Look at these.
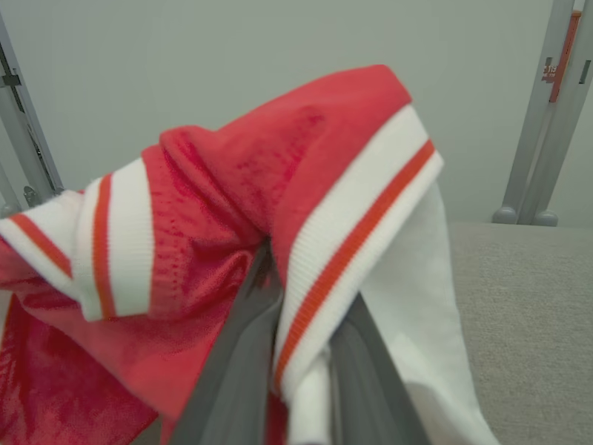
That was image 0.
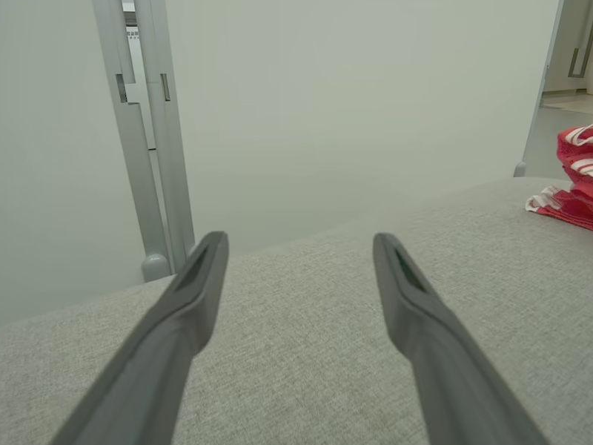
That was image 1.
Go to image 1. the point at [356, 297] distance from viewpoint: 9.4 inches.
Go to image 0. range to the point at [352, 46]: 23.4 inches.
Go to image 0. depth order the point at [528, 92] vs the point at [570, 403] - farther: The point at [528, 92].
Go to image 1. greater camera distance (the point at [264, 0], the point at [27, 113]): The point at [264, 0].
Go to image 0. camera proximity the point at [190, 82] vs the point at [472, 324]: The point at [472, 324].
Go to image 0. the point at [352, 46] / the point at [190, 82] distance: 11.9 inches.
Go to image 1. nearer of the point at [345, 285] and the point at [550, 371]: The point at [550, 371].
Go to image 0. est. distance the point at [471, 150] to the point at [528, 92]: 4.8 inches.
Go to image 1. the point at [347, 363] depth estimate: 7.3 inches.
